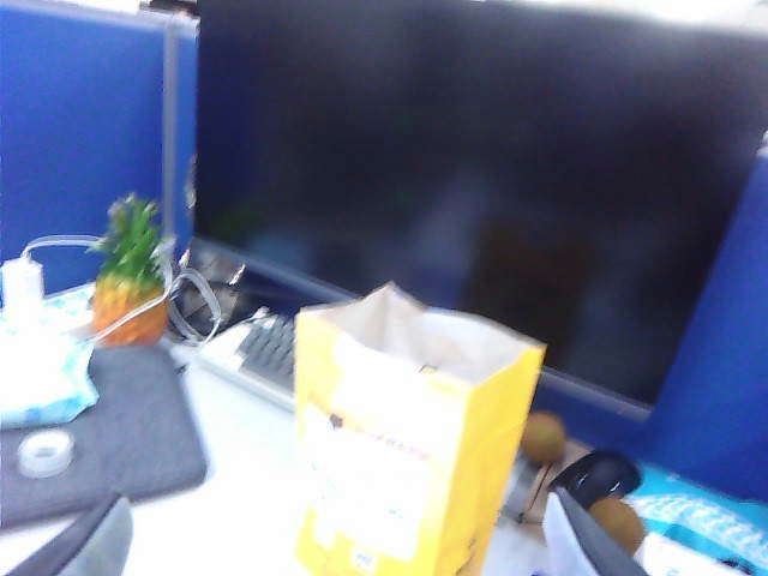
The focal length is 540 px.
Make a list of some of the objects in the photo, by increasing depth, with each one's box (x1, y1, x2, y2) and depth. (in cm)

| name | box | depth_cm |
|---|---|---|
| yellow paper bag | [295, 284, 545, 576] | 37.0 |
| black monitor | [196, 0, 768, 409] | 52.3 |
| white tape roll | [18, 430, 73, 478] | 55.2 |
| teal plastic package | [628, 466, 768, 576] | 55.3 |
| dark gray mat | [0, 347, 206, 528] | 61.1 |
| black computer mouse | [550, 450, 641, 510] | 61.3 |
| light blue plastic packet | [0, 322, 98, 430] | 61.8 |
| brown round fruit | [521, 412, 566, 464] | 68.0 |
| pineapple | [92, 194, 168, 346] | 75.2 |
| white charger | [0, 257, 44, 323] | 75.8 |
| keyboard | [198, 313, 295, 410] | 78.2 |

